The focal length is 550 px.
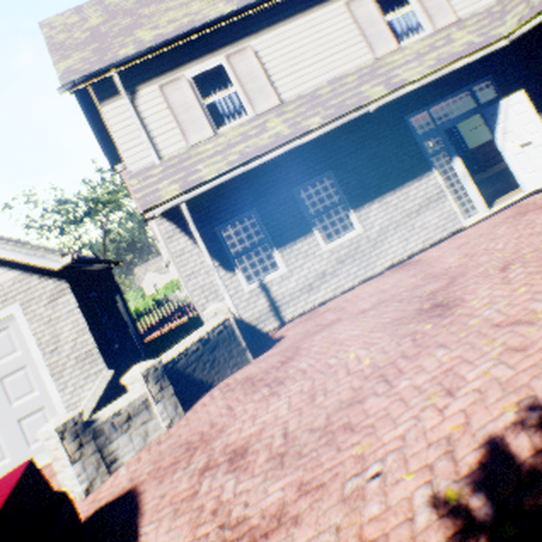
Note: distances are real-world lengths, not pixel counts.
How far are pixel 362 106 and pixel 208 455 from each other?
8079 millimetres

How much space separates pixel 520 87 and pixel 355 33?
4.31 m

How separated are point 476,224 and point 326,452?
387 inches

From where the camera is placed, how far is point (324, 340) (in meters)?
8.75

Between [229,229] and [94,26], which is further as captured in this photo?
[94,26]

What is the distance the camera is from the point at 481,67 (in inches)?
528

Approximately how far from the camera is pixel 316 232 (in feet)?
41.4

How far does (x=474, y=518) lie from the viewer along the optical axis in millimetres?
3429

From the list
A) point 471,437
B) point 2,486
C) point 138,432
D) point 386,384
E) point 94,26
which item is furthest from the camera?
point 94,26

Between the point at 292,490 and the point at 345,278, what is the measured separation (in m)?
8.37

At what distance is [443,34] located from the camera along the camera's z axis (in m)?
12.9

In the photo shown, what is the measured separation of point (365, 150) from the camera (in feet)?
42.2

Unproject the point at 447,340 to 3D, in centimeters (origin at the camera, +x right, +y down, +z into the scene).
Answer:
(180, 66, 612)

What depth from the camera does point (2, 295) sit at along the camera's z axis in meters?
11.4

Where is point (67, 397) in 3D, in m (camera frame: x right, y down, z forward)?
(-4.33, 2.60, 11.71)

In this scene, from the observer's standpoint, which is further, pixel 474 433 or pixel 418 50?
pixel 418 50

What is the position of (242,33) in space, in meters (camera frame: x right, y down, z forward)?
(-0.68, -5.70, 12.32)

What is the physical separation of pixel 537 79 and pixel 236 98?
7.52 meters

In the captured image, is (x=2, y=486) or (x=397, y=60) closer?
(x=2, y=486)

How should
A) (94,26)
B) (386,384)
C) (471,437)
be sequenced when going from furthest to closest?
(94,26) → (386,384) → (471,437)

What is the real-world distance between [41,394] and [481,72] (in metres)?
12.6

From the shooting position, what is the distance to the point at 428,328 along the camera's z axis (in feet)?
22.1

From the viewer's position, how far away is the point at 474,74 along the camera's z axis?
43.9 ft
